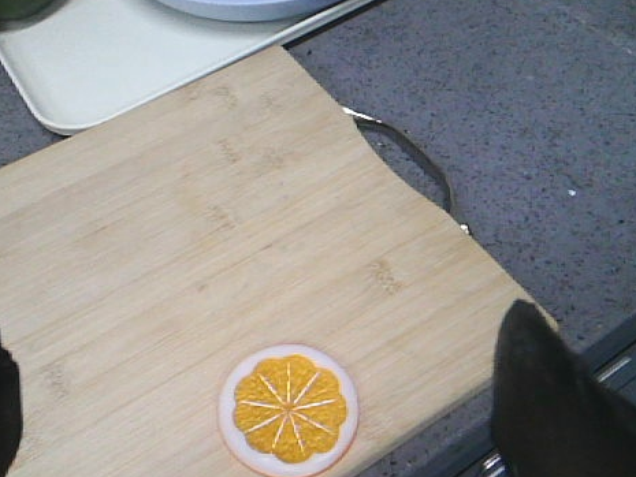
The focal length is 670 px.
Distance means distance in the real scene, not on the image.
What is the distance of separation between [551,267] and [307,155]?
0.136 meters

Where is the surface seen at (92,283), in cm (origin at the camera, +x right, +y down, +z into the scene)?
(-11.0, 2.2, 32.0)

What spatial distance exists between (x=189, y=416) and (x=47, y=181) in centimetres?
16.1

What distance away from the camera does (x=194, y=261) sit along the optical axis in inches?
12.84

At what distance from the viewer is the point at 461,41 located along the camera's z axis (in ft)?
1.429

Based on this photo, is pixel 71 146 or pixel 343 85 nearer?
pixel 71 146

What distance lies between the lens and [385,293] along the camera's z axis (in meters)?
0.314

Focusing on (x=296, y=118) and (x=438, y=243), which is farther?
(x=296, y=118)

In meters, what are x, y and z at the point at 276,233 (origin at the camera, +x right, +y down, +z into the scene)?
(-0.021, -0.003, 0.335)

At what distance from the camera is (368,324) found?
0.305 m

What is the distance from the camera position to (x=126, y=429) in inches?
10.96

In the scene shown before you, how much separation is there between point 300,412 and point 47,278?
14.3cm

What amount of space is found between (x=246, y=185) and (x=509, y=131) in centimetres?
15.3

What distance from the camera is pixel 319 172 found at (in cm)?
35.7

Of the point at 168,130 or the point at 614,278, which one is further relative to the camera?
the point at 168,130

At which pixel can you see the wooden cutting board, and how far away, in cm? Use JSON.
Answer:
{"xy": [177, 278], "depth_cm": 32.1}

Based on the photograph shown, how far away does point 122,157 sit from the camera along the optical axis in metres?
0.367

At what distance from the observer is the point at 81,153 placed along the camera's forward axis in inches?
14.55
